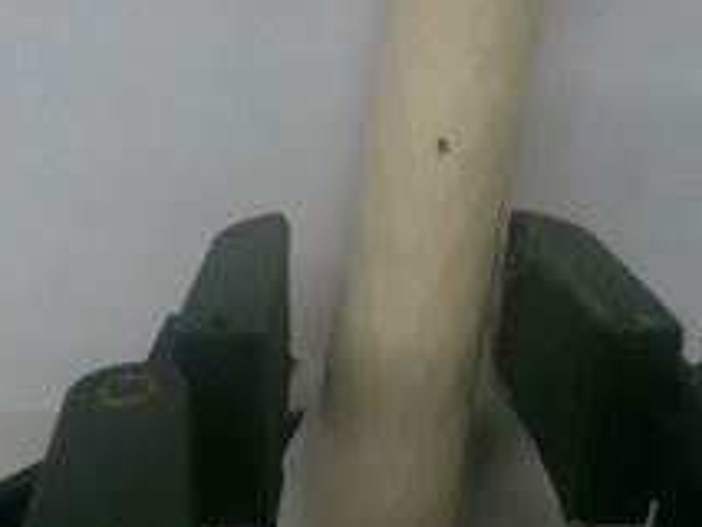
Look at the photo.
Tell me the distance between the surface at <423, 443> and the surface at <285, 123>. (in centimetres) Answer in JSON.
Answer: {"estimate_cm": 5.7}
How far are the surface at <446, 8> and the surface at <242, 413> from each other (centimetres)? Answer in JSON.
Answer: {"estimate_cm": 6.1}
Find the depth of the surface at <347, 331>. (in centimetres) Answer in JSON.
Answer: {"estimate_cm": 8.8}
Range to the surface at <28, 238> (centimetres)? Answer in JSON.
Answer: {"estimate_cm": 11.8}
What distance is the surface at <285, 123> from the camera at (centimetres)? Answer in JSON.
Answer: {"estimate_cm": 11.8}
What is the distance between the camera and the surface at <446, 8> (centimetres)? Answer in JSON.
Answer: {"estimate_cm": 9.8}
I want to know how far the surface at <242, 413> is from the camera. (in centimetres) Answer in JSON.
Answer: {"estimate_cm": 7.3}
